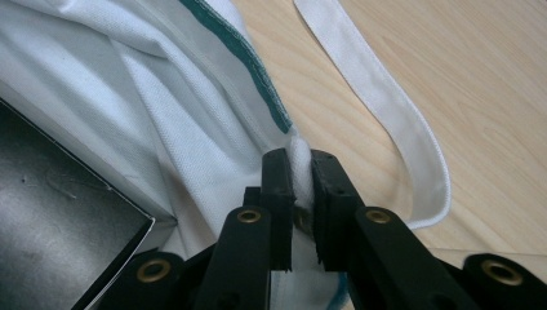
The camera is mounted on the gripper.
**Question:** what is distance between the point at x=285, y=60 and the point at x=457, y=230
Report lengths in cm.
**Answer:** distance from the point at x=285, y=60 to the point at x=457, y=230 is roughly 15.4 centimetres

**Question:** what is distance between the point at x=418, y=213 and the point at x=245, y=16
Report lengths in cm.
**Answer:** distance from the point at x=418, y=213 to the point at x=245, y=16 is roughly 16.8 centimetres

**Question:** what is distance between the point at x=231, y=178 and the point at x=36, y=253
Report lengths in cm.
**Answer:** distance from the point at x=231, y=178 to the point at x=36, y=253 is roughly 7.3 centimetres

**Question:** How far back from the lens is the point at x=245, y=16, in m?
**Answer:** In camera coordinates, the point at x=245, y=16 has a depth of 0.189 metres.

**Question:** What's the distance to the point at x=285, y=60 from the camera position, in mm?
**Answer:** Measured from the camera, the point at x=285, y=60 is 185 millimetres away.

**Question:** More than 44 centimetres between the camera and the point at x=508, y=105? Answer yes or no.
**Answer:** no

